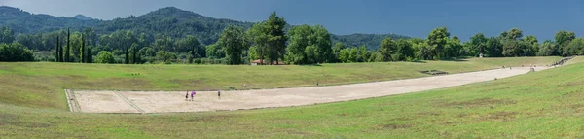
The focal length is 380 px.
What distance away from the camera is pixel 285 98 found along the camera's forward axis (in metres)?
46.2

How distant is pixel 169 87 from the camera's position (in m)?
55.2

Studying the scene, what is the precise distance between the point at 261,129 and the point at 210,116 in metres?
8.61

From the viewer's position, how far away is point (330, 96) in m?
48.3

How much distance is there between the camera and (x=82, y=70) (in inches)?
2473

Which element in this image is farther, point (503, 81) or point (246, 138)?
point (503, 81)

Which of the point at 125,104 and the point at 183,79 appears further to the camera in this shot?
the point at 183,79

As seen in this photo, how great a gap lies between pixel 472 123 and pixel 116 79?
176ft

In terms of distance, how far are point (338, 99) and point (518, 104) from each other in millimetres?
25610

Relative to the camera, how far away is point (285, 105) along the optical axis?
127ft

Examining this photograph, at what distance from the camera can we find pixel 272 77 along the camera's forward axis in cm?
7112

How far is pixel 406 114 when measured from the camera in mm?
21172

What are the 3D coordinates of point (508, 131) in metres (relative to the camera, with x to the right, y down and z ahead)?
(8.18, 2.35, 14.29)

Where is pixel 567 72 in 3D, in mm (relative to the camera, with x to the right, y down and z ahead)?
(25360, 268, 34750)

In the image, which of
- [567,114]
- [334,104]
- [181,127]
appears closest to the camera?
[567,114]

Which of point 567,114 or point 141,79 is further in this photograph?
point 141,79

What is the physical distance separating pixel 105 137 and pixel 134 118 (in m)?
9.26

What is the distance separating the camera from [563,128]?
13133 millimetres

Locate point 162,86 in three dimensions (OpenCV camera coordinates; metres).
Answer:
(-19.01, 2.56, 55.31)

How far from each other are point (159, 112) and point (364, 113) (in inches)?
737

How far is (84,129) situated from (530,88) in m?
27.4

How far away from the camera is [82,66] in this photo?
2685 inches

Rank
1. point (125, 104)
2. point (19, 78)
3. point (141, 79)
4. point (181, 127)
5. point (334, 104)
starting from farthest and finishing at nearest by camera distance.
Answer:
point (141, 79), point (19, 78), point (125, 104), point (334, 104), point (181, 127)
